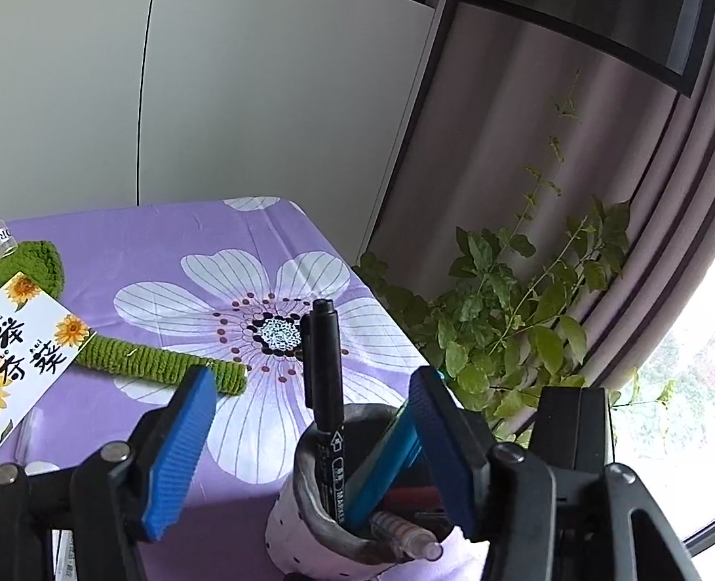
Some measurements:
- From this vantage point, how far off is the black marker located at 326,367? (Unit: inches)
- I'd estimate 5 inches.
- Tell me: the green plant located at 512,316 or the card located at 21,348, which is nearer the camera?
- Going with the card.
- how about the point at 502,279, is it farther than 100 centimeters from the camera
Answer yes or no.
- No.
